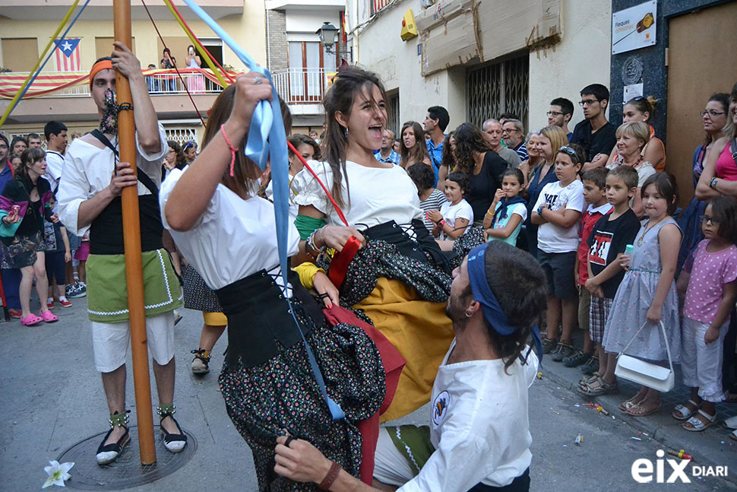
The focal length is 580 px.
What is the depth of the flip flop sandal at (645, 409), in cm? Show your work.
Edges: (625, 411), (660, 409)
Actual size ≈ 22.9 cm
Apparent size = √((660 − 625)² + (411 − 409)²) = 35 px
Depth = focal length × actual size ÷ apparent size = 580 × 22.9 ÷ 35 = 379.5 cm
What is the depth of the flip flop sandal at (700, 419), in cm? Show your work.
Edges: (681, 425), (715, 415)
Actual size ≈ 21.5 cm
Apparent size = √((715 − 681)² + (425 − 415)²) = 35 px
Depth = focal length × actual size ÷ apparent size = 580 × 21.5 ÷ 35 = 356.3 cm
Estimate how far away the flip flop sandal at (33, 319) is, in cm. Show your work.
Edges: (20, 319), (43, 319)
Actual size ≈ 25.7 cm
Apparent size = 43 − 20 = 23 px
Depth = focal length × actual size ÷ apparent size = 580 × 25.7 ÷ 23 = 648.1 cm
